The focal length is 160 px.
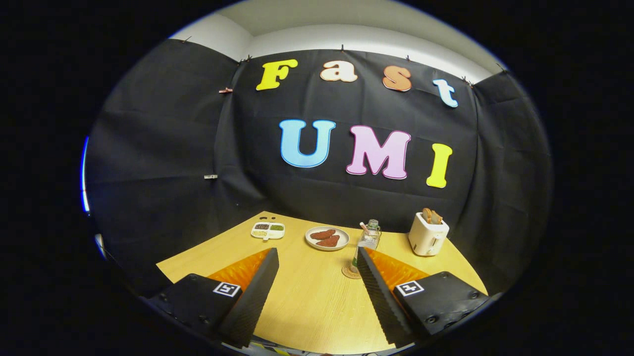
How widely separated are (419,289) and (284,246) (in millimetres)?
636

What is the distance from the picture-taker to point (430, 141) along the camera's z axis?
2.547 ft

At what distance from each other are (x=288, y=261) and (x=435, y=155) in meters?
0.994

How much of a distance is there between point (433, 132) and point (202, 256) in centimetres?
133.6

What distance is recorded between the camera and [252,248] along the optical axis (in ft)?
1.814

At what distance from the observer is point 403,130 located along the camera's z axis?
790mm

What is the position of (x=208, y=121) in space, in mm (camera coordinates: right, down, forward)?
(-735, -478, 803)

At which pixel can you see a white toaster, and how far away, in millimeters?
(428, 236), 515 millimeters

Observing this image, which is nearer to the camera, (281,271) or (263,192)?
(281,271)

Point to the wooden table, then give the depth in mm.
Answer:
[317,301], 307 mm

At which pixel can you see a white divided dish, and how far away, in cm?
[268, 230], 69.6 cm

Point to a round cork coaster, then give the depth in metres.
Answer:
[348,272], 0.456 metres

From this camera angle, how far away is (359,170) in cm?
85.6

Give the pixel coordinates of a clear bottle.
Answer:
(367, 242)

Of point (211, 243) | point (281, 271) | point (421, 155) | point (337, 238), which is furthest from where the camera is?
point (421, 155)

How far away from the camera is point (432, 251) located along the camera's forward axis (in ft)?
1.631

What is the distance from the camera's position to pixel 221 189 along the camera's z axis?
0.968 m

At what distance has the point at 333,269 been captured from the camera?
477mm

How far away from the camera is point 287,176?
91.3cm

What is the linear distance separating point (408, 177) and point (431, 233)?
42.5 centimetres

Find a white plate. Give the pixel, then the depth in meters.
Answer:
(326,238), 0.688 meters

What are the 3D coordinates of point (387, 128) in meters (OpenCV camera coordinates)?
(0.372, -0.360, 0.801)
